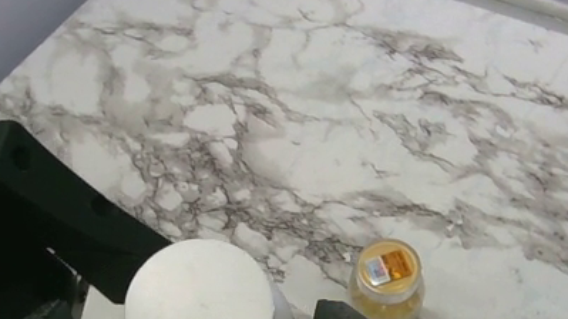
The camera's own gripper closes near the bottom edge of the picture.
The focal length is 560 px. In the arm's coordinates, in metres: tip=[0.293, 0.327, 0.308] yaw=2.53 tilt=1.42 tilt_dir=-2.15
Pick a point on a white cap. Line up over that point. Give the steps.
White cap: pixel (201, 304)
Spot straight below the gripper: (192, 312)
Offset right in the image ≈ 0.005 m
Offset up in the image ≈ -0.002 m
Image right, in the arm's axes = (cos(yaw), sin(yaw)) = (cos(2.53), sin(2.53)) = (-0.819, 0.574)
Image up, in the arm's axes = (-sin(yaw), cos(yaw)) = (-0.574, -0.819)
Move = offset right × image right + offset up × image up = 0.005 × (-0.819, 0.574) + (-0.002) × (-0.574, -0.819) = (-0.003, 0.005) m
Goal = tip + move = (0.293, 0.327) + (-0.003, 0.005) = (0.290, 0.332) m
Length of the move = √((-0.003)² + 0.005²) = 0.006 m
Already lined up (within 0.02 m)? 0.006 < 0.02, so yes
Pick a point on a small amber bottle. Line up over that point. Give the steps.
Small amber bottle: pixel (387, 279)
Spot straight below the gripper: (192, 312)
Offset right in the image ≈ 0.075 m
Offset up in the image ≈ 0.094 m
Image right, in the arm's axes = (cos(yaw), sin(yaw)) = (cos(2.53), sin(2.53)) = (-0.819, 0.574)
Image up, in the arm's axes = (-sin(yaw), cos(yaw)) = (-0.574, -0.819)
Move = offset right × image right + offset up × image up = 0.075 × (-0.819, 0.574) + 0.094 × (-0.574, -0.819) = (-0.115, -0.034) m
Goal = tip + move = (0.293, 0.327) + (-0.115, -0.034) = (0.178, 0.293) m
Length of the move = √((-0.115)² + (-0.034)²) = 0.120 m
Already lined up (within 0.02 m)? 0.120 ≥ 0.02, so no
